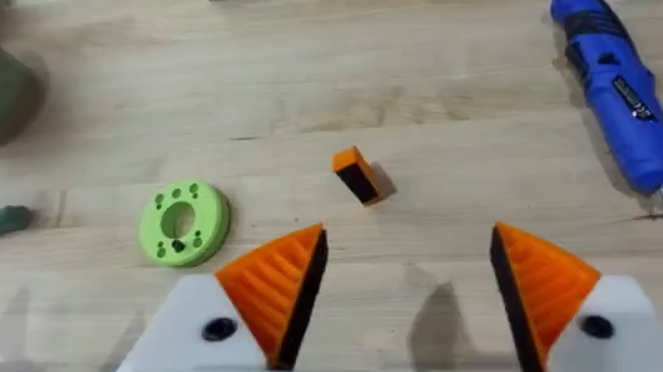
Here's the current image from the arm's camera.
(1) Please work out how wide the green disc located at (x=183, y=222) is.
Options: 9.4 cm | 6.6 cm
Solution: 9.4 cm
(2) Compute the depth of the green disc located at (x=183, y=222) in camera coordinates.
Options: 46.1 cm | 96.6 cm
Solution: 46.1 cm
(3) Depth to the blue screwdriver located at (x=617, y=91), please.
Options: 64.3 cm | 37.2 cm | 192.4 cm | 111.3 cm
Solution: 37.2 cm
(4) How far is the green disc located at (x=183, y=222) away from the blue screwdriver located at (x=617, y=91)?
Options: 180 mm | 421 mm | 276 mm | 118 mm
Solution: 421 mm
